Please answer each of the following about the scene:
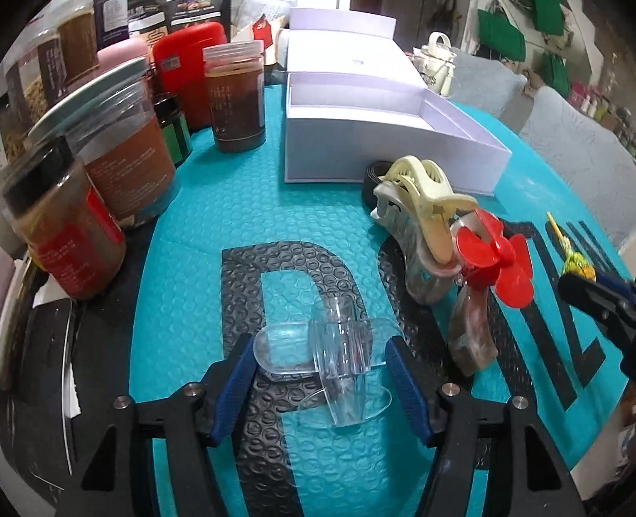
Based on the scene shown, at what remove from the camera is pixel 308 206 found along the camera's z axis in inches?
7.46

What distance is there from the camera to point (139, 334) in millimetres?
120

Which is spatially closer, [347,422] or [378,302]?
[347,422]

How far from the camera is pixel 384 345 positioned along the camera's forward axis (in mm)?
124

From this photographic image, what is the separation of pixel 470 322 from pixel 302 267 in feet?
0.327

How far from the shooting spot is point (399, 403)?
103 millimetres

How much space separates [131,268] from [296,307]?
127 millimetres

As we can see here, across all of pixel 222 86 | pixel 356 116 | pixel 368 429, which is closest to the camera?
pixel 368 429

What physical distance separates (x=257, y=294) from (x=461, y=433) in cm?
12.0

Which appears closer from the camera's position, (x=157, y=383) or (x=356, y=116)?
(x=157, y=383)

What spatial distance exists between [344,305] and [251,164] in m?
0.166

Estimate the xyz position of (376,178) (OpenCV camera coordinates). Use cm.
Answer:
(4.2, -5.9, 17.8)

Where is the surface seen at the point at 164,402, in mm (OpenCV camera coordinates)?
(-53, 48, 65)

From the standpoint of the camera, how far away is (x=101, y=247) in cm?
12.5

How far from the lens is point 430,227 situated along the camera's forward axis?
0.118 meters

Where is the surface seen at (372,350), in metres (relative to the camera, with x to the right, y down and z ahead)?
(0.028, 0.046, 0.121)

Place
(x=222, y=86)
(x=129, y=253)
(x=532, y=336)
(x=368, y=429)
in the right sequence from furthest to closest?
(x=222, y=86)
(x=129, y=253)
(x=532, y=336)
(x=368, y=429)

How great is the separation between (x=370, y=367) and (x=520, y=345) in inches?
4.37

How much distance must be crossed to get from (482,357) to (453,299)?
54 mm

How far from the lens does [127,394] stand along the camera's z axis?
0.096 m

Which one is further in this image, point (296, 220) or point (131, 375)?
point (296, 220)

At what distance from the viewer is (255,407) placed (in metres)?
0.099

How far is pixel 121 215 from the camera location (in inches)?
6.23
